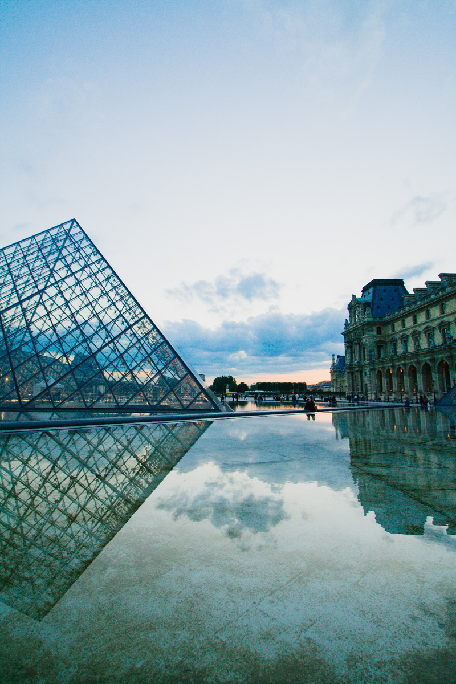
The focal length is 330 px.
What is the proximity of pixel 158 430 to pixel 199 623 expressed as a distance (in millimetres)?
10285

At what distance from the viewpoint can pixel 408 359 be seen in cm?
5203

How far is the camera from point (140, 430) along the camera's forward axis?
11812 millimetres

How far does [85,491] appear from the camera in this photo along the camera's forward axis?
471 cm

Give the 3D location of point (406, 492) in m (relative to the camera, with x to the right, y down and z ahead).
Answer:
(2.47, 2.08, 4.63)

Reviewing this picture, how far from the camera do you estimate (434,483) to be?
512 centimetres

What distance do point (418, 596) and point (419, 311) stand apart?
2180 inches

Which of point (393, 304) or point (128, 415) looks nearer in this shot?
point (128, 415)

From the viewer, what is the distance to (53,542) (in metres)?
3.29

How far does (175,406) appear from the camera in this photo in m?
19.0

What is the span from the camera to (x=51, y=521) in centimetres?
375

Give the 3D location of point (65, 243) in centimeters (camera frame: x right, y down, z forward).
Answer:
(-1227, -748, 2534)

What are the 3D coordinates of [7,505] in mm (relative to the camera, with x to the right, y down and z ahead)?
(-2767, 2059, 4207)

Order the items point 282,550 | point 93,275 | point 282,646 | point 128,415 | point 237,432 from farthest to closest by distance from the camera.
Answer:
point 93,275 > point 128,415 > point 237,432 > point 282,550 > point 282,646

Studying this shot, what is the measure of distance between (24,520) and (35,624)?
1951 mm

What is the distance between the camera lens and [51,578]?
2682 millimetres

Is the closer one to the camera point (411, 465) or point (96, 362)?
point (411, 465)

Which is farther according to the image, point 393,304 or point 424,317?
point 393,304

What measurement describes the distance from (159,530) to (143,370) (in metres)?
16.7

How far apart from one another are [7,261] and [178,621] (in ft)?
94.0

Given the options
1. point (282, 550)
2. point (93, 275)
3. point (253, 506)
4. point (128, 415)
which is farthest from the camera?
point (93, 275)

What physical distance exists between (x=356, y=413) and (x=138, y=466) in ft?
68.2

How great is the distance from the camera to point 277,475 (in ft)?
18.1
